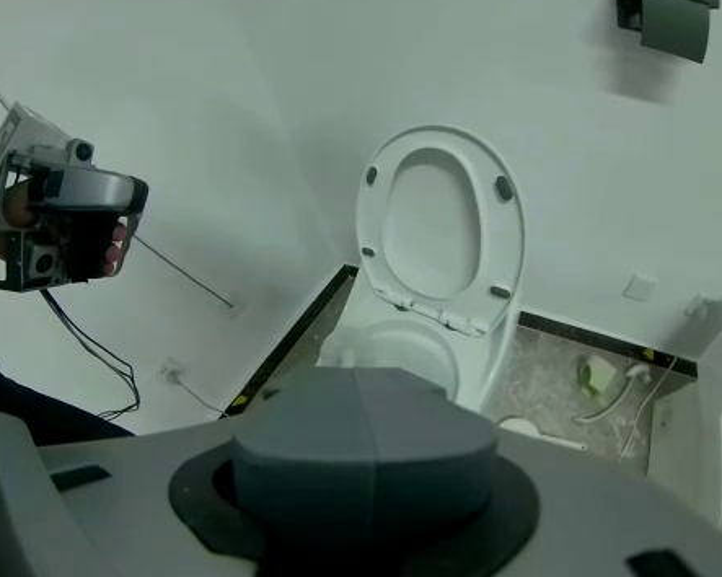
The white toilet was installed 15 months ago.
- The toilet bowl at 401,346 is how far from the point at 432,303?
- 18.0 centimeters
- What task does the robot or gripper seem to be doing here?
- Working in a bathroom, perhaps cleaning
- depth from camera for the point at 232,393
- 93.2 centimeters
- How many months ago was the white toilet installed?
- It was installed 15 months ago.
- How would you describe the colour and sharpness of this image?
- The image is rather soft and has a greenish tint.
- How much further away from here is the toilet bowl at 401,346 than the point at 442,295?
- 15.0 centimeters
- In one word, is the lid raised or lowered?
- Raised
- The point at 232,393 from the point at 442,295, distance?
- 93.6 centimeters
